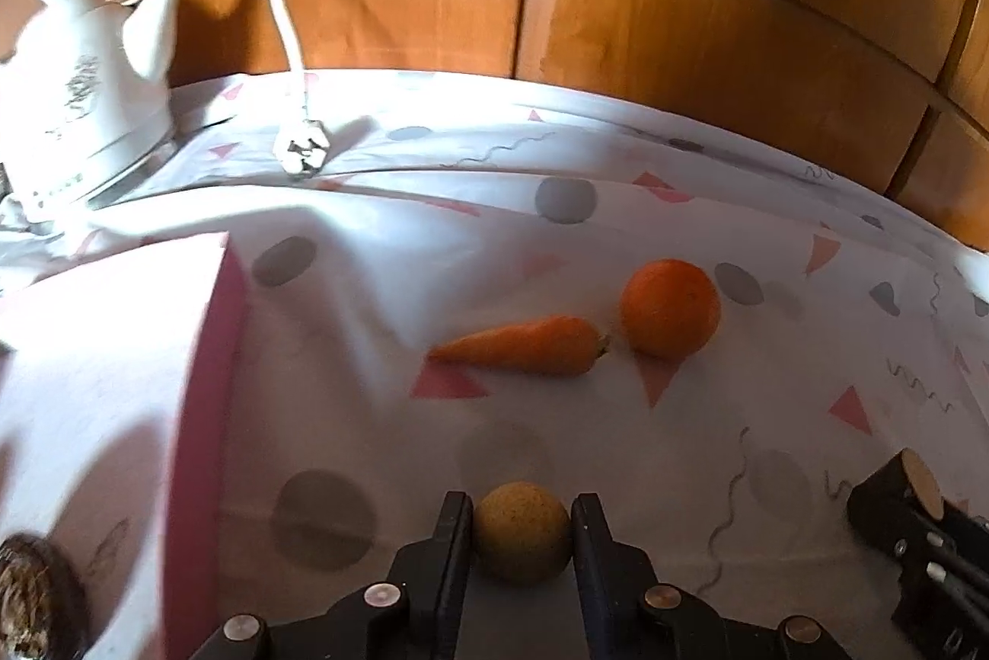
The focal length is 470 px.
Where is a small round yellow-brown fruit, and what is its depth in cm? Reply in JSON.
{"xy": [521, 523], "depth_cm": 10.9}
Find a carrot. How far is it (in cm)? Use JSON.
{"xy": [554, 344], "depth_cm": 15.7}
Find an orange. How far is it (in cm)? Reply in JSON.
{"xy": [668, 303], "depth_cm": 16.2}
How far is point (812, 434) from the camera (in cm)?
16.8
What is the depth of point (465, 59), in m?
0.30
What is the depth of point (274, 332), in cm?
15.5
